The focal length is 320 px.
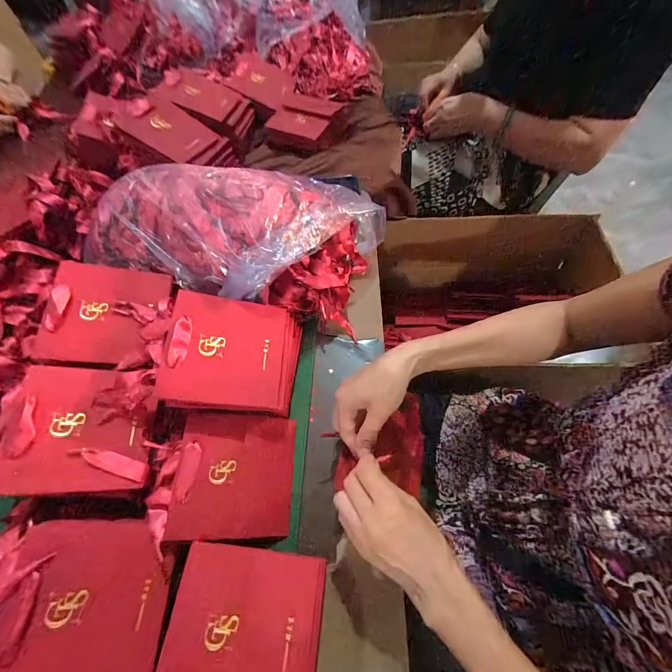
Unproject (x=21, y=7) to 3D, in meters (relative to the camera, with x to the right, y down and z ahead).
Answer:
(-1.655, -1.728, 1.705)

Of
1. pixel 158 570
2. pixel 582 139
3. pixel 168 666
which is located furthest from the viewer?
pixel 582 139

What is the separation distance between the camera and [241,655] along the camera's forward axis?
12.50 inches

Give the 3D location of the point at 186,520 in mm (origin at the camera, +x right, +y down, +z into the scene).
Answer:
(-167, 206, 361)

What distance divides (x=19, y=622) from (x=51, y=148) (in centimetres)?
108.1

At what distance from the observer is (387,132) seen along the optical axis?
769 mm

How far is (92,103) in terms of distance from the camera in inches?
26.97

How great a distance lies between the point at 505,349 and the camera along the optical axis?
0.377 m

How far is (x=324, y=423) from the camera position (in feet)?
1.518

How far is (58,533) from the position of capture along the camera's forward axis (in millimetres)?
334

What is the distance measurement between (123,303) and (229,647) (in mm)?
419

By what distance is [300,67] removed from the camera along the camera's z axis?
794mm

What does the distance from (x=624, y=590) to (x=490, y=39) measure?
0.993 m

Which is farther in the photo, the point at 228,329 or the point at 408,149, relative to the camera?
the point at 408,149

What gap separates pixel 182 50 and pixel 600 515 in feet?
4.434

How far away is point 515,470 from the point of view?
0.416m

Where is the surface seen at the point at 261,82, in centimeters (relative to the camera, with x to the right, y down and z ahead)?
(-18.1, -61.8, 78.9)

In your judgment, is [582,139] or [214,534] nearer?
[214,534]

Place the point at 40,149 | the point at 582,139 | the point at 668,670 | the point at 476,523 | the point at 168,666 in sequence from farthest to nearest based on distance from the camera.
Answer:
the point at 40,149
the point at 582,139
the point at 476,523
the point at 168,666
the point at 668,670

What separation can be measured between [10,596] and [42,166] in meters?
1.032

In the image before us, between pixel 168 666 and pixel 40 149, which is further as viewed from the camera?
pixel 40 149

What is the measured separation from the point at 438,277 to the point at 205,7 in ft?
3.367

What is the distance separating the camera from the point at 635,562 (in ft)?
0.756
